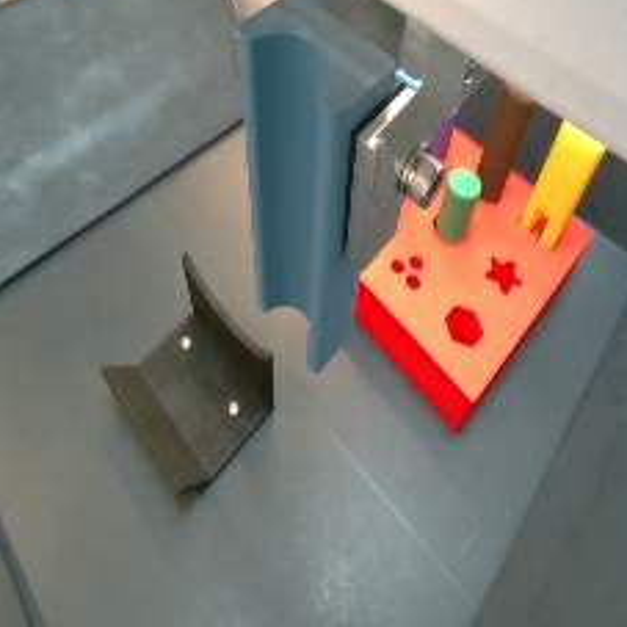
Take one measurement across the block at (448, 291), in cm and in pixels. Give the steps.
Real size ≈ 23.1 cm
Opposite edges: (397, 366), (525, 182)
Size in the image = √((525 − 397)² + (366 − 182)²) = 224 px
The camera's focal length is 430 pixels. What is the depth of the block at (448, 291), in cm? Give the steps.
Depth = focal length × real size ÷ size in the image = 430 × 23.1 ÷ 224 = 44.3 cm
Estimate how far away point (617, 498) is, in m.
0.327
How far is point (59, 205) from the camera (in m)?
0.503
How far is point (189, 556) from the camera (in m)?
0.350
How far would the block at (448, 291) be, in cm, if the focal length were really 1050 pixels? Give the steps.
Depth = focal length × real size ÷ size in the image = 1050 × 23.1 ÷ 224 = 108.3 cm
